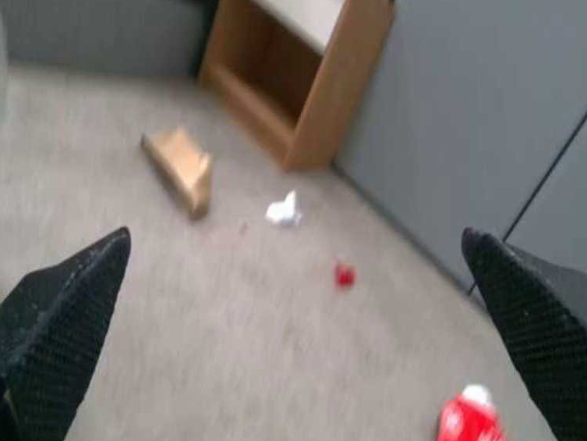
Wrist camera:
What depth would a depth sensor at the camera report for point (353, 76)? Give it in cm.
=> Approx. 113.2cm.
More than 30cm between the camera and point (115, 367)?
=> Yes.
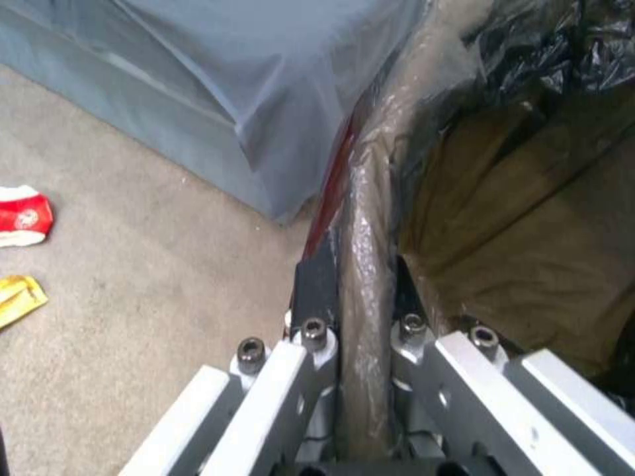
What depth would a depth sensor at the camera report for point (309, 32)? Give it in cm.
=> Approx. 43.6cm.
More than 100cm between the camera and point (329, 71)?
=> No.
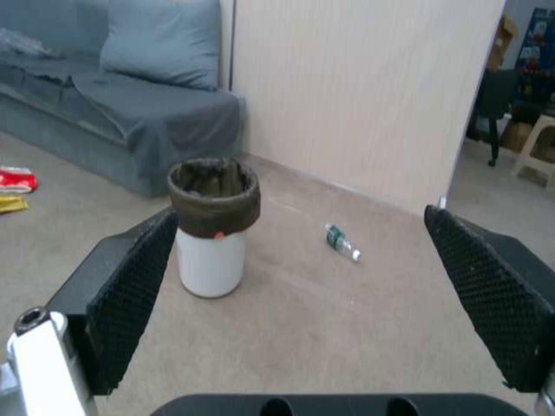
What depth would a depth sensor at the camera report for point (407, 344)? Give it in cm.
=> Approx. 80.8cm.
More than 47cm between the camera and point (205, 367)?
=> Yes.
